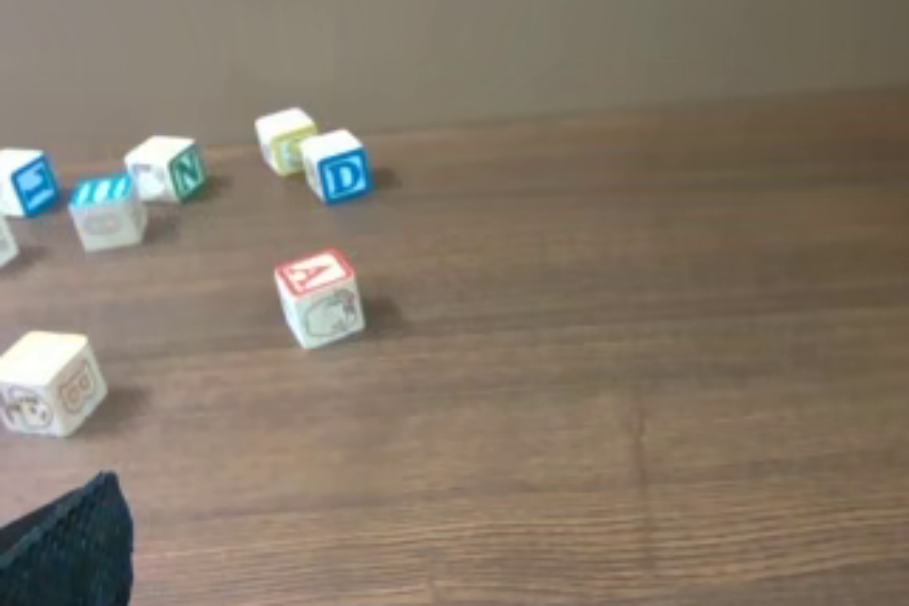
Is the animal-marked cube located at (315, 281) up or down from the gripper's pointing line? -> down
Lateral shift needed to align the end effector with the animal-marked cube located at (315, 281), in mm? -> 121 mm to the left
